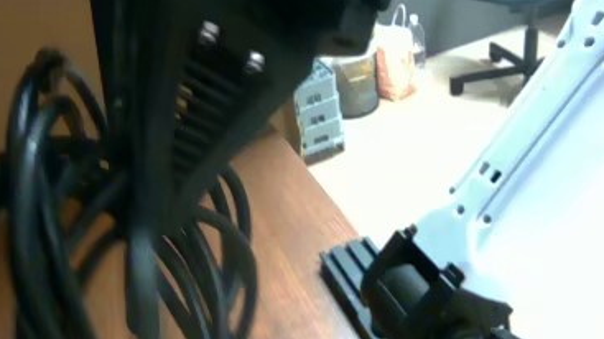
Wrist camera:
[request] Distance of point [576, 333] from the lens? (in m)
[reply] 1.46 meters
[request] Distance of point [369, 168] from the lens? (in m)
[reply] 2.20 meters
[request] Distance of point [417, 171] from the lens? (in m)
[reply] 2.13 meters
[request] Distance of point [565, 145] from the lens? (in m)
[reply] 0.33 meters
[request] Distance of point [308, 246] from the lens? (in m)
[reply] 0.65 meters
[request] Distance of point [152, 69] from the lens? (in m)
[reply] 0.15 meters
[request] How much distance separates the camera from point [341, 157]? (in m)
[reply] 2.29 meters
[request] What is the direct line distance between point [417, 171] and point [565, 145]? (in m)
[reply] 1.81 meters
